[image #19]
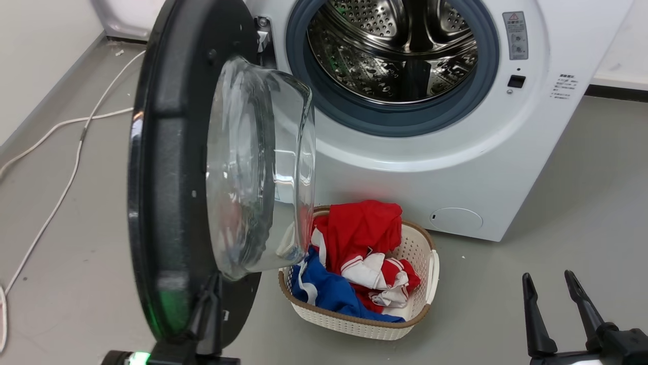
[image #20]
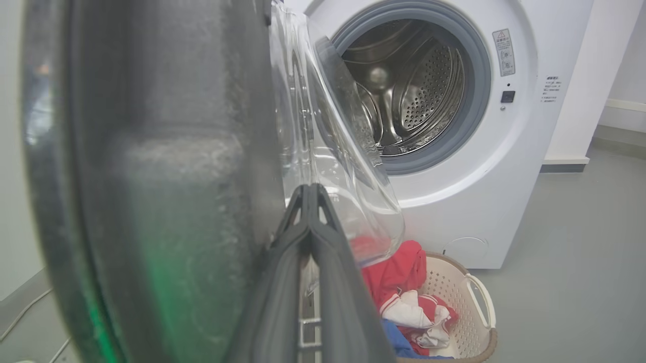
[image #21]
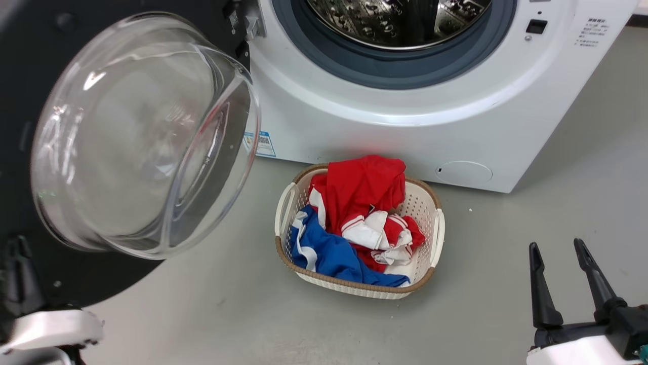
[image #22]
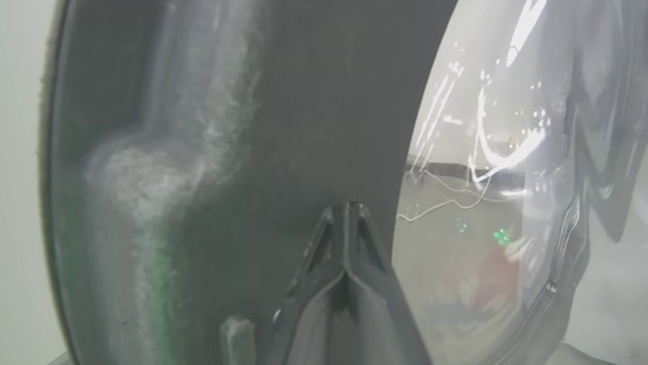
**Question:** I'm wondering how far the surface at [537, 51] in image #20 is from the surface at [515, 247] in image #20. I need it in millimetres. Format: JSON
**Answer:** {"estimate_mm": 605}

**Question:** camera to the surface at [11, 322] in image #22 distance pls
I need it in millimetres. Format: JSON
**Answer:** {"estimate_mm": 650}

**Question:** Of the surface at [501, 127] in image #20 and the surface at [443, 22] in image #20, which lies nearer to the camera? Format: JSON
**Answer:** {"estimate": "surface at [443, 22] in image #20"}

